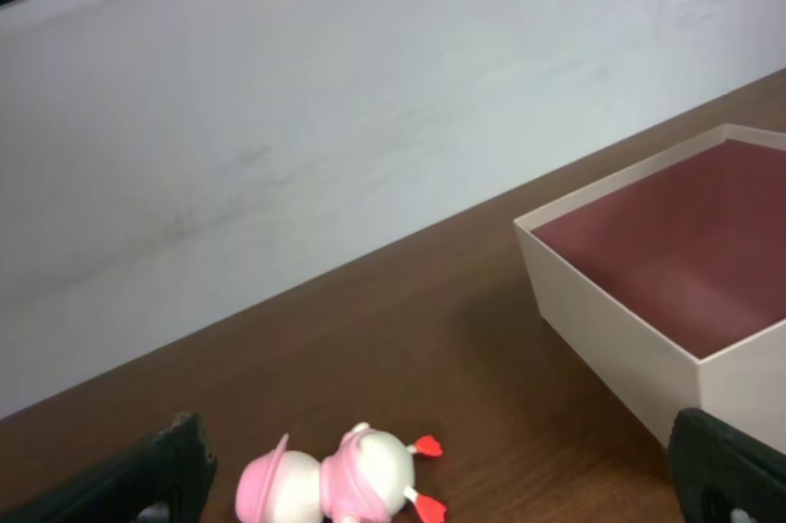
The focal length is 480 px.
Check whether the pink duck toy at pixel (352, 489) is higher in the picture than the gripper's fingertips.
no
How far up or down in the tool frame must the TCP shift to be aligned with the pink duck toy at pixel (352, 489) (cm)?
down 16 cm
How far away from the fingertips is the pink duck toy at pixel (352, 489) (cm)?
approx. 20 cm
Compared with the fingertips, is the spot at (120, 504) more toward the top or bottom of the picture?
bottom
